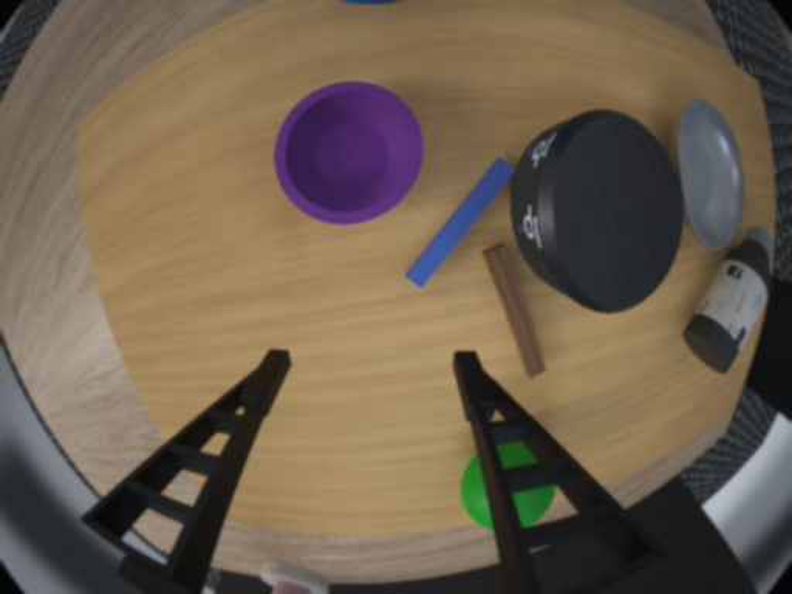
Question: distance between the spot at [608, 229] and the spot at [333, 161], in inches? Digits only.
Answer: 4.4

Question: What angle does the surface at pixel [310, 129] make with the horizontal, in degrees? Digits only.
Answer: 58

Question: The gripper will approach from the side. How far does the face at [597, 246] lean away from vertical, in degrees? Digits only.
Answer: 90

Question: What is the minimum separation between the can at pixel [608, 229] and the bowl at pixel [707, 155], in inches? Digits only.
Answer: 0.5

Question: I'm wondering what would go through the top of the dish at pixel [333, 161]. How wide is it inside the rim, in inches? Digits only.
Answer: 1.9

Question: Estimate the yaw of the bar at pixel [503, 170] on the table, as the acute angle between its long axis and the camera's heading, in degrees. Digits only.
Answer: 35

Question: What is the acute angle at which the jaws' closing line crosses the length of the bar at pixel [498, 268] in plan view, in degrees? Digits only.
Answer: 64

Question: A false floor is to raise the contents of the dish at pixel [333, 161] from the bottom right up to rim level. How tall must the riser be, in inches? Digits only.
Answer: 0.6

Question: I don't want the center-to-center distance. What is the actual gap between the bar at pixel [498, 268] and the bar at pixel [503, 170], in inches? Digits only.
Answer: 0.5

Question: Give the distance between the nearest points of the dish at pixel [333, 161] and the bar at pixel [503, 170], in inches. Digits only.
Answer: 0.9

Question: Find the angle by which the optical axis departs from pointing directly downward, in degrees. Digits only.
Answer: 17

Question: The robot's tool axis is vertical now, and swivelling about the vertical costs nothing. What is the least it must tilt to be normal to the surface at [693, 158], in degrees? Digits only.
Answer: 0

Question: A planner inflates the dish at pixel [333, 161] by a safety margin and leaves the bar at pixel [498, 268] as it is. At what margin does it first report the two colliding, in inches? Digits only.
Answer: 1.7

